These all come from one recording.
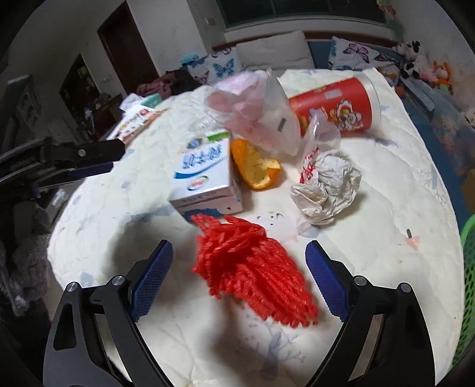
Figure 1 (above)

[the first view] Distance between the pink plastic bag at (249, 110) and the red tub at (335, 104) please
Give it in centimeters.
11.3
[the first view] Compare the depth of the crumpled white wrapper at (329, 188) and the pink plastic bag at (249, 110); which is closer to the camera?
crumpled white wrapper
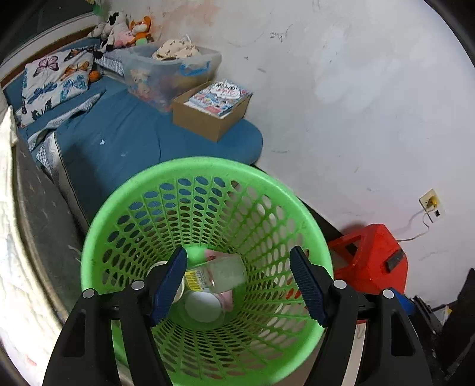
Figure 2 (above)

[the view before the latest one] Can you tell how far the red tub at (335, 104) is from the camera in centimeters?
18.2
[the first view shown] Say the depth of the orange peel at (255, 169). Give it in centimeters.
18.9
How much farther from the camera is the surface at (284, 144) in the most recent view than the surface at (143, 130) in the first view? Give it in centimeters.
29.3
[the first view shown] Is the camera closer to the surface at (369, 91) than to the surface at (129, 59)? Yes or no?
yes
